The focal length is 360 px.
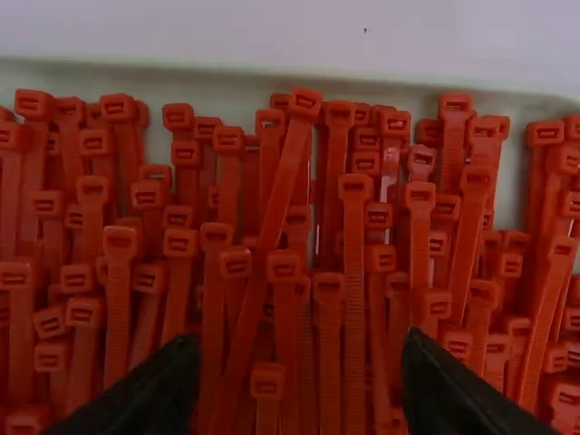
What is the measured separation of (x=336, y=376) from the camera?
0.104m

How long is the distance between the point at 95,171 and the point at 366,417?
0.113 m

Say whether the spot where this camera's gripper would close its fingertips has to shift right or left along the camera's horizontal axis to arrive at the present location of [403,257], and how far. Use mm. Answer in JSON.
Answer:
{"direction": "right", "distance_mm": 32}

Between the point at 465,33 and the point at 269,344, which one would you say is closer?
the point at 269,344

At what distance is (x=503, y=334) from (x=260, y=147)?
0.308 ft

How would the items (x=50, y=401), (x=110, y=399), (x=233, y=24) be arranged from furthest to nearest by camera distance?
1. (x=233, y=24)
2. (x=50, y=401)
3. (x=110, y=399)

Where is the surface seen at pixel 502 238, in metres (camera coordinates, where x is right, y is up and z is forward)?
(0.068, -0.006, 0.116)

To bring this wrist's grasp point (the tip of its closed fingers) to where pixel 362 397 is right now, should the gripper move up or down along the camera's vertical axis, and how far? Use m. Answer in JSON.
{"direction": "down", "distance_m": 0.018}

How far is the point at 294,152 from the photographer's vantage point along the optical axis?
108mm

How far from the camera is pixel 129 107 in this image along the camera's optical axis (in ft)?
0.356

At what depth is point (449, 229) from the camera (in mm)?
109

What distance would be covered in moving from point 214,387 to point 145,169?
0.226 ft

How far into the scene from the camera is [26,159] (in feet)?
0.356

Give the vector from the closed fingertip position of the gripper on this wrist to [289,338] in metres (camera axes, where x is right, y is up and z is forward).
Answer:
(-0.003, 0.001, 0.006)

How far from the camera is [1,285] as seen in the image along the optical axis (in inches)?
3.63

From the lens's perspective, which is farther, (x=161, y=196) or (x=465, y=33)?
(x=465, y=33)

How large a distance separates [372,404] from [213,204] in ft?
0.258

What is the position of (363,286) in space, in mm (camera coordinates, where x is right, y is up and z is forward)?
(20, -20, 106)

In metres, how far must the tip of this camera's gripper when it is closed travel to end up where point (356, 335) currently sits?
0.020

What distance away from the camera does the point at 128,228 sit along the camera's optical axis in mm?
94

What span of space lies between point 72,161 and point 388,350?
0.114 meters

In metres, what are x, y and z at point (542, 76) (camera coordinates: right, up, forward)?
(0.091, 0.054, 0.130)

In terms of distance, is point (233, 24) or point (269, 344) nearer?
point (269, 344)

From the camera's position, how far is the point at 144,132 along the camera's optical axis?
118mm

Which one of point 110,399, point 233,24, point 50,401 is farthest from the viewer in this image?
point 233,24

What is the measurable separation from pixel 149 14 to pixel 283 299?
0.355 feet

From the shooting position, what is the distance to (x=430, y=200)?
0.106m
